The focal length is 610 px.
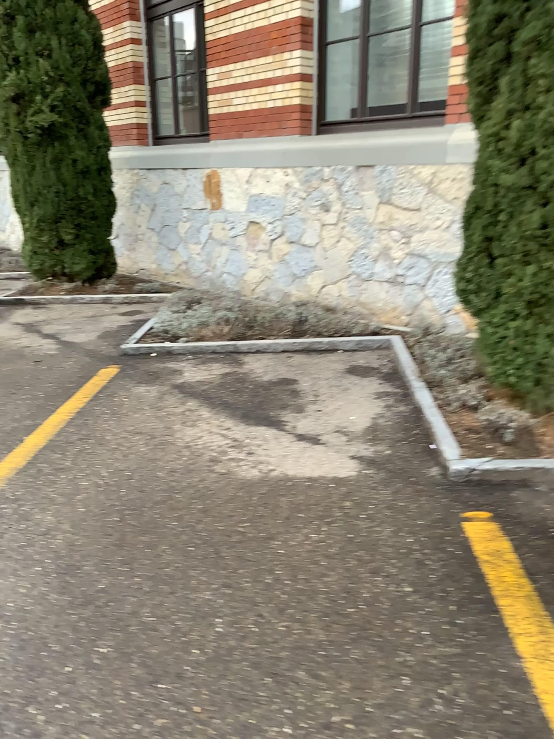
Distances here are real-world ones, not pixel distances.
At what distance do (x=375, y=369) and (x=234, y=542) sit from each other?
7.59 ft

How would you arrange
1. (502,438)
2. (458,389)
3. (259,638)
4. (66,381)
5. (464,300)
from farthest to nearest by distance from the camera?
1. (66,381)
2. (458,389)
3. (464,300)
4. (502,438)
5. (259,638)

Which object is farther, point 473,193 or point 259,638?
point 473,193

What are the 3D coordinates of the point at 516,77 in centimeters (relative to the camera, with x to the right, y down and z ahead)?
(106, -125, 270)

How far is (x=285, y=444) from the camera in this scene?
11.0 ft

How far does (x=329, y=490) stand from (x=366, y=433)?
67 centimetres

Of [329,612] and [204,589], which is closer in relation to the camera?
[329,612]

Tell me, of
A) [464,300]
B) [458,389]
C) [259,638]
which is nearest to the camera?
[259,638]

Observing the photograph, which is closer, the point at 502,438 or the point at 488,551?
the point at 488,551

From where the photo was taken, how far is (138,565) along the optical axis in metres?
2.35

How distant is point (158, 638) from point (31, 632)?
1.44 feet

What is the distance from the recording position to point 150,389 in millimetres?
4309

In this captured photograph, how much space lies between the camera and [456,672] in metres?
1.79

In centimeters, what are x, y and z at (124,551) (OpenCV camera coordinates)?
(-61, 76, 244)

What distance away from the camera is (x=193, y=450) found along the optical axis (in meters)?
3.34

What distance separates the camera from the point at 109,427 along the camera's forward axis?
3693 millimetres

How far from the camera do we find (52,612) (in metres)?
2.12

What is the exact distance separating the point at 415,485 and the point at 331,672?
1.21 metres

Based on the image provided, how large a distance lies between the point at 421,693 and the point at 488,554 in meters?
0.74

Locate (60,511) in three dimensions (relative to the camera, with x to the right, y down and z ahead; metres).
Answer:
(-0.97, 0.68, 2.77)

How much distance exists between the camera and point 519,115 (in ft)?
8.99

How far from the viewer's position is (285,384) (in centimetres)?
432

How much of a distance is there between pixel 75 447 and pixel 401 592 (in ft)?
6.75
